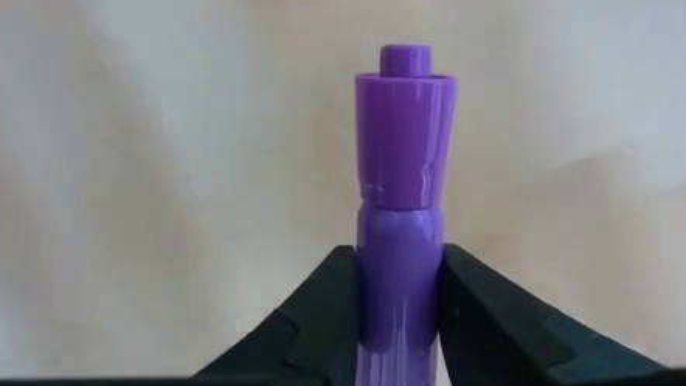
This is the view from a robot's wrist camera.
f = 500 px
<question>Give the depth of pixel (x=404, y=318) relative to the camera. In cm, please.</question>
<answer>9 centimeters</answer>
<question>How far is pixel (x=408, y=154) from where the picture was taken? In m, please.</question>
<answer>0.09 meters</answer>
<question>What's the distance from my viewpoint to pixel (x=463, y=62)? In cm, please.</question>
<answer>16 centimeters</answer>
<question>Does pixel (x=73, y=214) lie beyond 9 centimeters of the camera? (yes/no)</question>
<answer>yes</answer>
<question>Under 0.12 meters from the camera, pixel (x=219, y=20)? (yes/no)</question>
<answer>no</answer>
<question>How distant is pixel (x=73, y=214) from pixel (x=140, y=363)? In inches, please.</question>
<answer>2 inches</answer>
